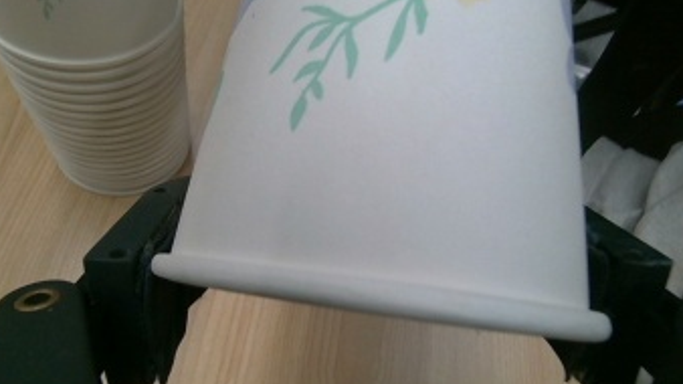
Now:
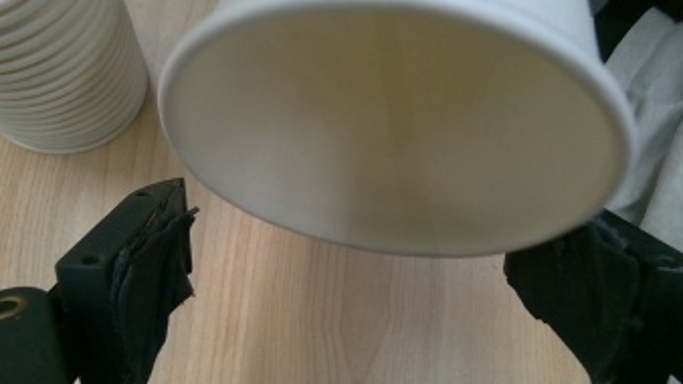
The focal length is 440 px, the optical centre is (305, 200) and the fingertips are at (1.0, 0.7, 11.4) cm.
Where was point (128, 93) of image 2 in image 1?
[174, 151]
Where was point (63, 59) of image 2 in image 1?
[138, 110]
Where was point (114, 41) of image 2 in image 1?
[175, 107]
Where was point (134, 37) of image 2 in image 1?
[187, 111]
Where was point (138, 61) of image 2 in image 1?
[185, 130]
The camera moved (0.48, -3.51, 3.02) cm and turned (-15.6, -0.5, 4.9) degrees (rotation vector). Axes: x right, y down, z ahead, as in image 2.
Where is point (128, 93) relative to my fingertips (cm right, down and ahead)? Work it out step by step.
Match in image 1: (174, 151)
Lens distortion: small
Without the rotation = (174, 151) rotated by (15.6, 0.5, -4.9) degrees = (160, 36)
Shift in y = 36 - 93 = -57 px
Pixels from centre = 36 - 200 = -164 px
Depth = (focal length * move down - pixels from centre * move ahead) / shift = (440 * (-3.51) - (-164) * 3.02) / (-57) = (-1544.4 - (-495.28)) / (-57) = -1049.12 / (-57) = 18.4 cm
Right of the camera = (x - centre x) * depth / focal length = (128 - 305) * 18.4 / 440 = -7.4 cm
Down from the camera = (y - centre y) * depth / focal length = (93 - 200) * 18.4 / 440 = -4.5 cm
Offset = (right, down, depth) - fingertips = (-7.4, -4.5, 18.4) - (1.0, 0.7, 11.4) = (-8.4, -5.2, 7.0) cm
If I closed now, would that point be between the fingertips? no
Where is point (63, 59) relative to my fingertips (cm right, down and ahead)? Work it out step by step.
Match in image 1: (138, 110)
Lens distortion: small
Without the rotation = (138, 110) rotated by (15.6, 0.5, -4.9) degrees = (114, -8)
Shift in y = -8 - 59 = -67 px
Pixels from centre = -8 - 200 = -208 px
Depth = (focal length * move down - pixels from centre * move ahead) / shift = (440 * (-3.51) - (-208) * 3.02) / (-67) = (-1544.4 - (-628.16)) / (-67) = -916.24 / (-67) = 13.7 cm
Right of the camera = (x - centre x) * depth / focal length = (63 - 305) * 13.7 / 440 = -7.5 cm
Down from the camera = (y - centre y) * depth / focal length = (59 - 200) * 13.7 / 440 = -4.4 cm
Offset = (right, down, depth) - fingertips = (-7.5, -4.4, 13.7) - (1.0, 0.7, 11.4) = (-8.5, -5.1, 2.3) cm
If I closed now, would that point be between the fingertips? no
